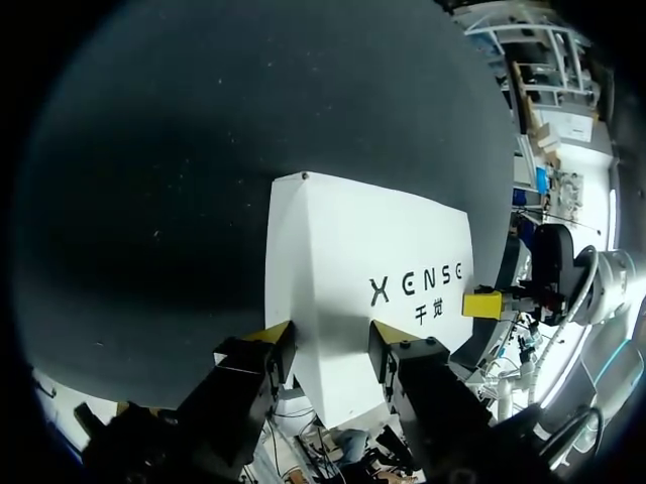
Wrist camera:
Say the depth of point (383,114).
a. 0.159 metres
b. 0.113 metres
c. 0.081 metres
a.
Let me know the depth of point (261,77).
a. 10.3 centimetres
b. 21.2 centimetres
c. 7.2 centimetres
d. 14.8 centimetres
a.
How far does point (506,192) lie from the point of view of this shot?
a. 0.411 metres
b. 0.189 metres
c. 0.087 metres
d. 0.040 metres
a.
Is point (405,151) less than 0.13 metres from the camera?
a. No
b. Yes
a.
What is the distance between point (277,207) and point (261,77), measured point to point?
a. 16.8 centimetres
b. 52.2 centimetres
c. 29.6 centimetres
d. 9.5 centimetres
d.
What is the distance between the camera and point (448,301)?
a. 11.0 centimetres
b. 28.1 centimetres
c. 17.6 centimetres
c.
